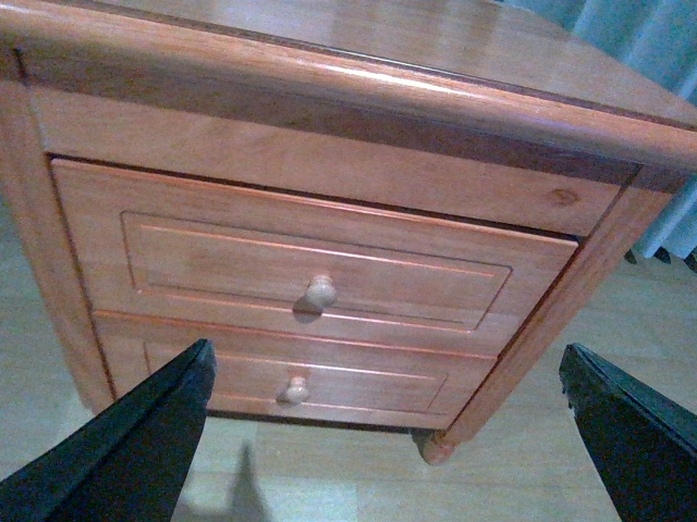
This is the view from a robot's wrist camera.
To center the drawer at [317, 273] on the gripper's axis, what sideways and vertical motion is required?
Left: 3.2 cm / down: 10.0 cm.
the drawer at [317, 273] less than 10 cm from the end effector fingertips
Nope.
